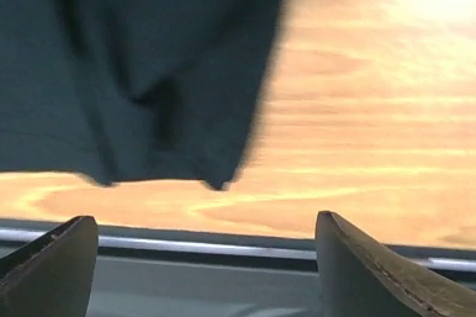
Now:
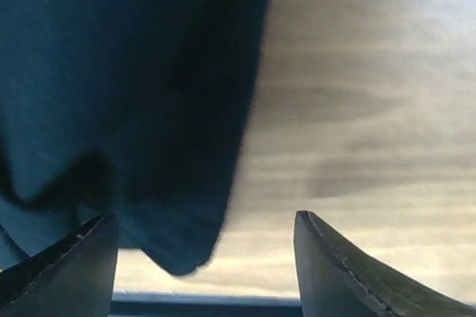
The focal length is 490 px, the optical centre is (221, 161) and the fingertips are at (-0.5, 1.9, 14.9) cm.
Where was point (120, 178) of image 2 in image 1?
[182, 108]
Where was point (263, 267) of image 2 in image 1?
[268, 203]
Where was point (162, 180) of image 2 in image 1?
[205, 110]
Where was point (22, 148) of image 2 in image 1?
[140, 63]
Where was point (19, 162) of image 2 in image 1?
[136, 72]
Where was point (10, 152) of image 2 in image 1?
[131, 67]
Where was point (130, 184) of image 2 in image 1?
[188, 113]
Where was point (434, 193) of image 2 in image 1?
[388, 135]
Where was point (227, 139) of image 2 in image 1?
[251, 85]
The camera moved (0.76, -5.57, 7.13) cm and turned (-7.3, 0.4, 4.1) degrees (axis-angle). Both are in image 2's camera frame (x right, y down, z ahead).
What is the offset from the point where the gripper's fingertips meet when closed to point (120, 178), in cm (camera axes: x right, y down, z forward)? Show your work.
In image 1: (182, 108)
Lens distortion: small
Corrected for the turn = (182, 108) rotated by (7.3, -0.4, -4.1) degrees = (172, 47)
Parallax in y = 47 − 178 = -131 px
Pixels from centre = 47 − 161 = -114 px
Depth = (focal length × move down − pixels from centre × move ahead) / parallax = (490 × (-5.57) − (-114) × 7.13) / (-131) = (-2729.3 − (-812.82)) / (-131) = -1916.48 / (-131) = 14.6 cm
Right of the camera = (x − centre x) × depth / focal length = (120 − 221) × 14.6 / 490 = -3.0 cm
Down from the camera = (y − centre y) × depth / focal length = (178 − 161) × 14.6 / 490 = 0.5 cm
From the fingertips = (right, down, depth) − fingertips = (-3.0, 0.5, 14.6) − (-0.5, 1.9, 14.9) = (-2.5, -1.4, -0.3) cm
Is that point where the fingertips would close? maybe
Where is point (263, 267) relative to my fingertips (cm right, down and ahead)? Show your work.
In image 1: (268, 203)
Lens distortion: small
Corrected for the turn = (268, 203) rotated by (7.3, -0.4, -4.1) degrees = (265, 137)
Parallax in y = 137 − 267 = -130 px
Pixels from centre = 137 − 161 = -24 px
Depth = (focal length × move down − pixels from centre × move ahead) / parallax = (490 × (-5.57) − (-24) × 7.13) / (-130) = (-2729.3 − (-171.12)) / (-130) = -2558.18 / (-130) = 19.7 cm
Right of the camera = (x − centre x) × depth / focal length = (263 − 221) × 19.7 / 490 = 1.7 cm
Down from the camera = (y − centre y) × depth / focal length = (267 − 161) × 19.7 / 490 = 4.3 cm
From the fingertips = (right, down, depth) − fingertips = (1.7, 4.3, 19.7) − (-0.5, 1.9, 14.9) = (2.2, 2.4, 4.8) cm
Is that point where the fingertips would close? no
